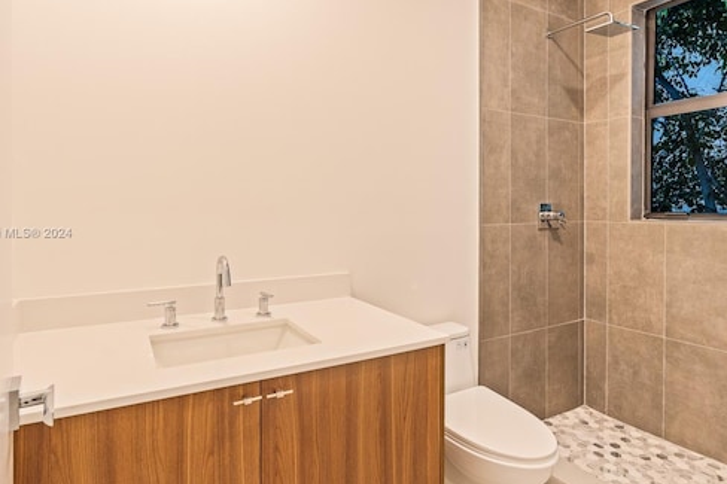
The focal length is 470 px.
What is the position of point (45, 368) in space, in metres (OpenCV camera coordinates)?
(-0.73, 0.29, 1.07)

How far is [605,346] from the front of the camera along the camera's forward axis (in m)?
2.52

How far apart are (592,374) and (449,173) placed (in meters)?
1.42

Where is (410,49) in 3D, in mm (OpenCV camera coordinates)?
(198, -815, 1975)

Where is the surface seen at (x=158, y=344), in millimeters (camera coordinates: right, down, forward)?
(-603, 302, 1378)

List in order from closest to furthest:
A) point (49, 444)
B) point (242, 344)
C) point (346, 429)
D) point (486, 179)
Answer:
1. point (49, 444)
2. point (346, 429)
3. point (242, 344)
4. point (486, 179)

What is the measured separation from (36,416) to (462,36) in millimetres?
2055

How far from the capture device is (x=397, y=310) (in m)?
1.99

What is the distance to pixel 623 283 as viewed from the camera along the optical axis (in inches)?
95.2

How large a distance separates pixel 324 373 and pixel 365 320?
36 cm

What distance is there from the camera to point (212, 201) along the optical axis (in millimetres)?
1595

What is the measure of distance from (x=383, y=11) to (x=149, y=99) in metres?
1.00

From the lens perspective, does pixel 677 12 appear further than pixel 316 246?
Yes

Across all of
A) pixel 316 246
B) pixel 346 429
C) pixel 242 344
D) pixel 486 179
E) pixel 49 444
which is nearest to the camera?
pixel 49 444

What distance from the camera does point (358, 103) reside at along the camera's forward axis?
1.86 m

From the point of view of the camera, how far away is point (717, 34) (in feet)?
7.18

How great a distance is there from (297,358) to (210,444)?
0.87ft

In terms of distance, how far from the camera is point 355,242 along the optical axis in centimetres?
187

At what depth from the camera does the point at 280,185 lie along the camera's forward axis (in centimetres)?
171

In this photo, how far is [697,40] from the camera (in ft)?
7.38

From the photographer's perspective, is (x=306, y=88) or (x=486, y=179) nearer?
(x=306, y=88)

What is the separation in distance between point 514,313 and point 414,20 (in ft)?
4.70
